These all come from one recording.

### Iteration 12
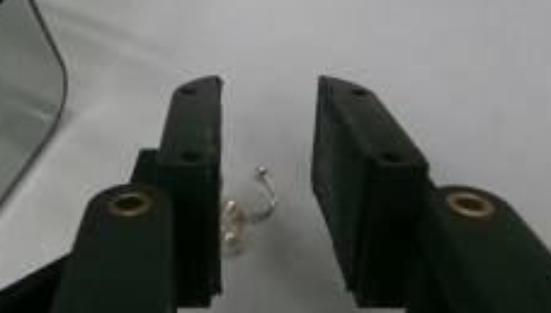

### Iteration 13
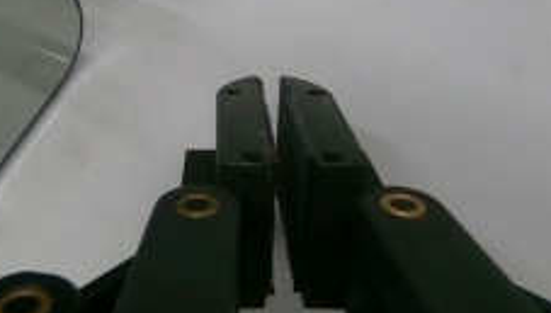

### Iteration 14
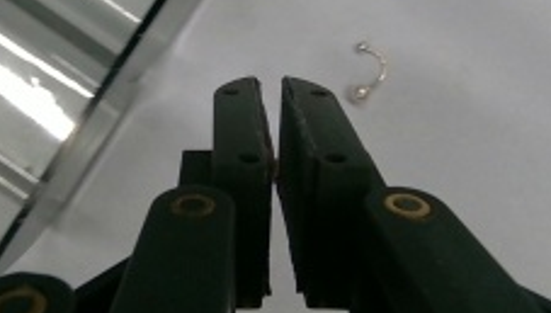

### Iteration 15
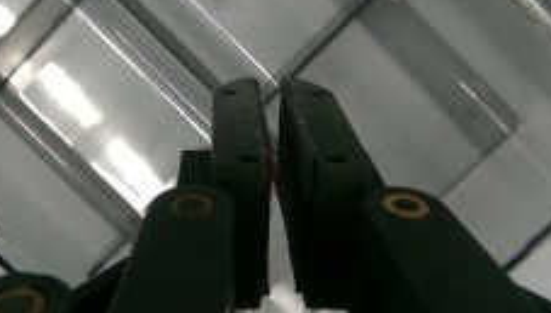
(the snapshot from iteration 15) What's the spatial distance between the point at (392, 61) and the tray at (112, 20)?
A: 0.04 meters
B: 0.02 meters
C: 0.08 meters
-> C
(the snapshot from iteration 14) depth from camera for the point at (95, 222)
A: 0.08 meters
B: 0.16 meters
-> B
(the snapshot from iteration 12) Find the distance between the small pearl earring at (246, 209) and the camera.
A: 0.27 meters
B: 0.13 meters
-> B
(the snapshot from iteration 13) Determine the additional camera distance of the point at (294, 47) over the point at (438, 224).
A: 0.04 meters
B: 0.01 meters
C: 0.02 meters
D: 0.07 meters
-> D
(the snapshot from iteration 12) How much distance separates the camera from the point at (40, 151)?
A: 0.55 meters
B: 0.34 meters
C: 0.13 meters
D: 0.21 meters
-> C
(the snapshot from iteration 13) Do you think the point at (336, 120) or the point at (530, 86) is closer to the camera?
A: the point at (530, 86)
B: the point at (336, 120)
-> B
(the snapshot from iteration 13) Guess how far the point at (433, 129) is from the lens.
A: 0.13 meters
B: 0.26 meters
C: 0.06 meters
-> A
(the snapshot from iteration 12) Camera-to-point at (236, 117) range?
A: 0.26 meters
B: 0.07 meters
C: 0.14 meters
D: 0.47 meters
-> C
